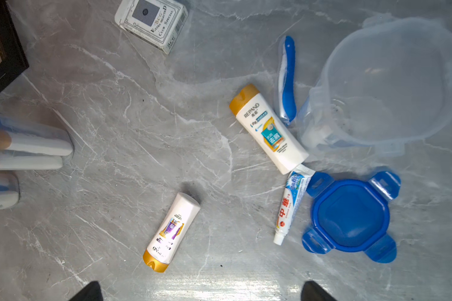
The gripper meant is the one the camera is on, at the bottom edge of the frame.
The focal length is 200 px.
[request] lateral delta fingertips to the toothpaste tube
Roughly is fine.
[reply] My estimate is 5 inches right.
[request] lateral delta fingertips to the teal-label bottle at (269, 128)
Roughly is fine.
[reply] My estimate is 3 inches right.
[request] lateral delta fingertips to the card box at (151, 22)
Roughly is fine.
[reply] My estimate is 3 inches left.
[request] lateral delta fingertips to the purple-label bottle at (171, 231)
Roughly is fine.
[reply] My estimate is 2 inches left.
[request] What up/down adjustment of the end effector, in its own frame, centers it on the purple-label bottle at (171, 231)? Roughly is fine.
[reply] Move the gripper 5 inches down.
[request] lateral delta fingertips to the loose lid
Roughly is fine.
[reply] My estimate is 7 inches right.
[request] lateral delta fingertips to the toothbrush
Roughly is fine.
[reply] My estimate is 4 inches right.
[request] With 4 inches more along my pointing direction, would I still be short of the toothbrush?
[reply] Yes.
